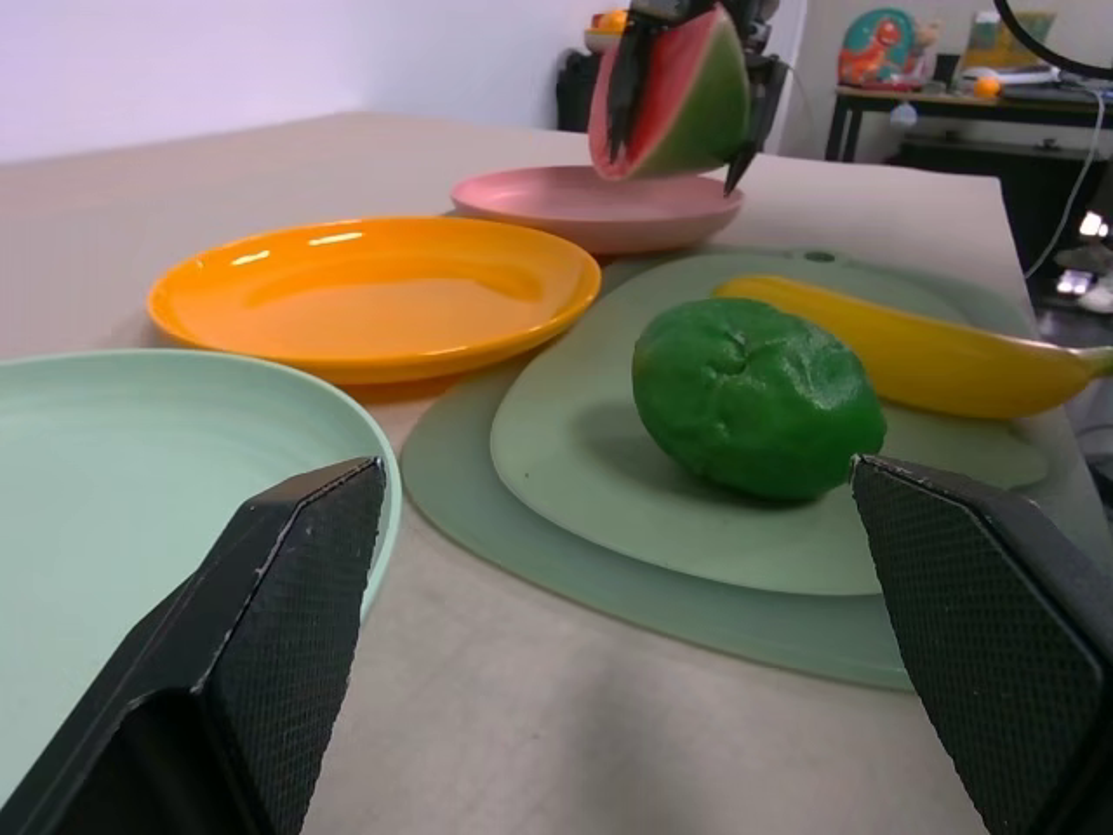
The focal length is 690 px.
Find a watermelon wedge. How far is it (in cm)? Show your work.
Location: (693, 120)
Endpoints: (661, 36), (675, 173)
Size in pixels = √((675 - 661)² + (173 - 36)²) = 138 px
True size ≈ 6.9 cm
Distance = focal length · true size / size in pixels = 690 · 6.9 / 138 = 34.5 cm
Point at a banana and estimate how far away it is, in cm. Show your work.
Location: (926, 364)
Endpoints: (898, 402), (916, 315)
Size in pixels = √((916 - 898)² + (402 - 315)²) = 89 px
True size ≈ 3.2 cm
Distance = focal length · true size / size in pixels = 690 · 3.2 / 89 = 24.8 cm
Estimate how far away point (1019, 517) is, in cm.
7.0
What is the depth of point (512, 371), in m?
0.261
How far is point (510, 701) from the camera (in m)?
0.140
